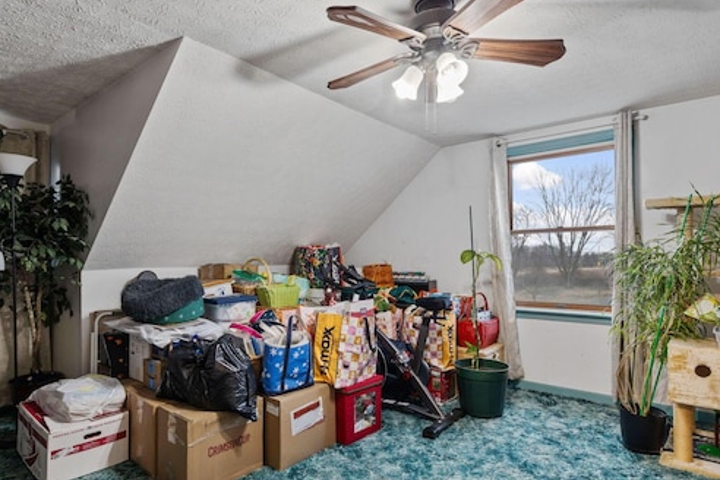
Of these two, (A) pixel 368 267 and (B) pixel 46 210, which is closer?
(B) pixel 46 210

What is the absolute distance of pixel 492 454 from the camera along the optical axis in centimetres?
257

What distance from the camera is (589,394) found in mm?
3564

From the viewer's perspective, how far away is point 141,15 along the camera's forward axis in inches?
79.5

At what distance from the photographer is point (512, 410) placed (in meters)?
3.32

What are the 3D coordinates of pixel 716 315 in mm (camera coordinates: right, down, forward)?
(1878, 406, 2444)

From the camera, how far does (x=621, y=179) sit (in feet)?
11.2

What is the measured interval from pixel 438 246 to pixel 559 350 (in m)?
1.39

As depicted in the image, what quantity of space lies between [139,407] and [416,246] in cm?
296

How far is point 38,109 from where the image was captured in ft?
10.1

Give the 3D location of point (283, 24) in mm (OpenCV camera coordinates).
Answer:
(-366, -1006, 2139)

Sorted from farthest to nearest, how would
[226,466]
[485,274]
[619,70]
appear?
[485,274]
[619,70]
[226,466]

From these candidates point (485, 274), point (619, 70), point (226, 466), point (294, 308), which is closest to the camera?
point (226, 466)

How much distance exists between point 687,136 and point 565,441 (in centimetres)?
228

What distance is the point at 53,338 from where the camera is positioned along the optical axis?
3361mm

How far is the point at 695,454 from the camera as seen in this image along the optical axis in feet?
8.40

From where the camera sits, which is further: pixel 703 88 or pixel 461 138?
pixel 461 138

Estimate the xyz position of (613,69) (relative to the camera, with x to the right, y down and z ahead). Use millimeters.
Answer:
(1472, -984, 2756)

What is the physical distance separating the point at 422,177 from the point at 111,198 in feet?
9.34

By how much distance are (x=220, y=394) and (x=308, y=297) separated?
183cm

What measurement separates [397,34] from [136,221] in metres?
2.16

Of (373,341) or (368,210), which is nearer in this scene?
(373,341)

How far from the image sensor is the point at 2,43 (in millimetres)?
2194
